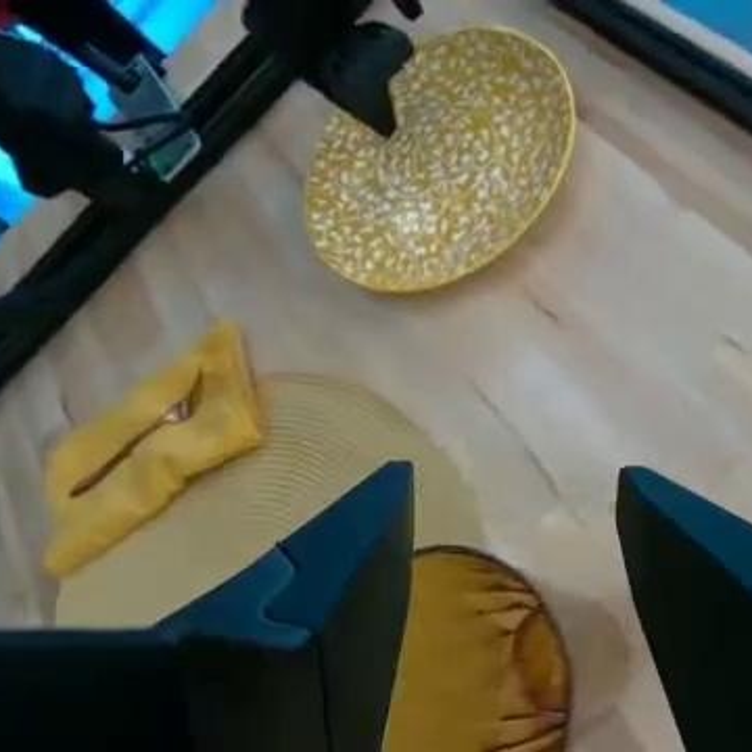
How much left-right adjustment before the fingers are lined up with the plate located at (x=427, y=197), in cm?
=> Something like 3.3 centimetres left.
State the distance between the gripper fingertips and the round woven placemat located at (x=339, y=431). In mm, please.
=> It's 373 millimetres.
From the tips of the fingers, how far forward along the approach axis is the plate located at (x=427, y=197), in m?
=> About 0.412 metres along the axis.
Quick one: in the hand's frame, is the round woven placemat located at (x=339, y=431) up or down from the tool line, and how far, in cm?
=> It's 14.4 centimetres down in the gripper's frame.
